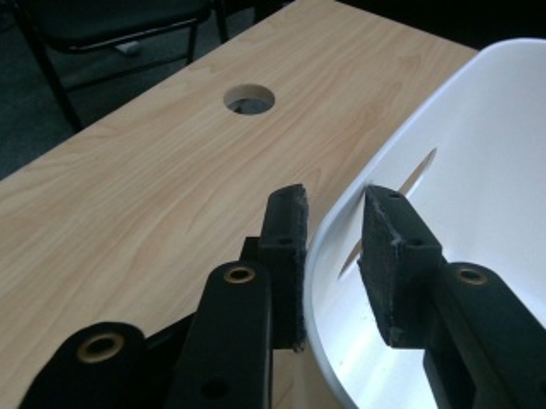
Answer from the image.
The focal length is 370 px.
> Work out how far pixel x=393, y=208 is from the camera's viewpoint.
about 8.7 cm
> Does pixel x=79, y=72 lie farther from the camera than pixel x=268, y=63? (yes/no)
yes
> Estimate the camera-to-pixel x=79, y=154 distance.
about 31.3 cm
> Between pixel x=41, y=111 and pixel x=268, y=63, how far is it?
about 117.9 cm
